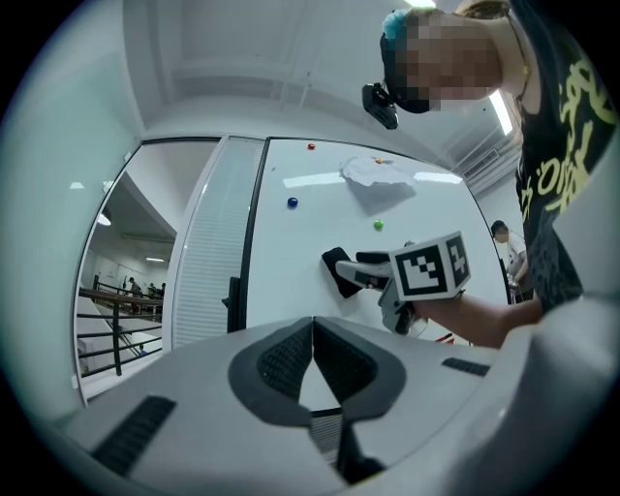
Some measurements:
Operator: Quick one: the eraser at (337, 271) nearer the lens than the point at (418, 127)? Answer yes or no.
Robot: Yes.
Operator: How far back from the lens is the point at (434, 173) (inches)?
Robot: 19.6
Operator: What is the depth value of the point at (400, 288) (inches)?
Robot: 6.4
